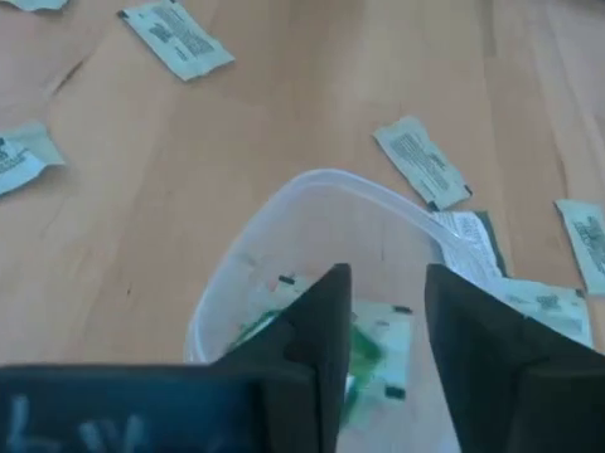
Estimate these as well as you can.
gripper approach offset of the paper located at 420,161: 13.5 centimeters
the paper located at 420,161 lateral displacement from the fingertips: Right 3.0 centimeters
